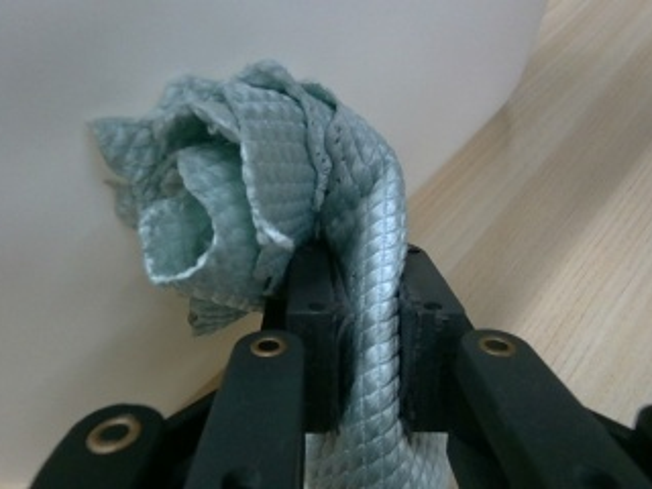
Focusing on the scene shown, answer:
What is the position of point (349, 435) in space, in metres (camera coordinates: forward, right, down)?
(0.077, 0.004, 0.033)

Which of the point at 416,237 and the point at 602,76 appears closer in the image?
the point at 416,237

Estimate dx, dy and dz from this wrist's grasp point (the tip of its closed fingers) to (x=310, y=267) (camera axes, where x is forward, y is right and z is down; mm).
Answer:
(-24, -11, -3)

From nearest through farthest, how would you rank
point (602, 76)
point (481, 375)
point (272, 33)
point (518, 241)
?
point (481, 375) → point (272, 33) → point (518, 241) → point (602, 76)

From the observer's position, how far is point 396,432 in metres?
0.076

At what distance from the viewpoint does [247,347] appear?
0.228ft

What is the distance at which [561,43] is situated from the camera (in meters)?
0.216

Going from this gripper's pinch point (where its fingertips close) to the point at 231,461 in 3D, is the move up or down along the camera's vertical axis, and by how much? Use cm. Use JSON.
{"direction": "down", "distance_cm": 1.6}

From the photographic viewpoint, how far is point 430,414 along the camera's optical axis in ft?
0.251

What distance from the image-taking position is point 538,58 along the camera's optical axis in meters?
0.213

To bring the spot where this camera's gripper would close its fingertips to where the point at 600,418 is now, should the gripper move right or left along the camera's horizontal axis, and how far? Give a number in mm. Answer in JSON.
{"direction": "right", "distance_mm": 31}

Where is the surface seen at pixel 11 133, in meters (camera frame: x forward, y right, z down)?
(0.067, -0.048, -0.017)

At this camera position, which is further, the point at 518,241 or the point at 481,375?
the point at 518,241

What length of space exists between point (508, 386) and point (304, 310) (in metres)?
0.033

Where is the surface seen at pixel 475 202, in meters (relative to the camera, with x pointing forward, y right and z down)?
(0.177, 0.060, -0.017)

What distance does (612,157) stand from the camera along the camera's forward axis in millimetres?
179

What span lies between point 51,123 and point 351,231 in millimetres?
56

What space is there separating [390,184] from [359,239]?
0.043 feet

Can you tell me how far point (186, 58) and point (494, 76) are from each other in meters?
0.141

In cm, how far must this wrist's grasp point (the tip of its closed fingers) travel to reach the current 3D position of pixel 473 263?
6.8

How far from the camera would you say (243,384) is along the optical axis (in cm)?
6.2

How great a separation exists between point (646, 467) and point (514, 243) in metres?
0.118

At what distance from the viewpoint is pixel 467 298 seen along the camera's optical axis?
15.7 cm

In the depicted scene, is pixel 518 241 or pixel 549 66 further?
pixel 549 66

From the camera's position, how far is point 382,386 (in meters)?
0.077

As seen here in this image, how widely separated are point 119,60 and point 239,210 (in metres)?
0.032

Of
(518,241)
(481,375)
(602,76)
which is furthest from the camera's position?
(602,76)
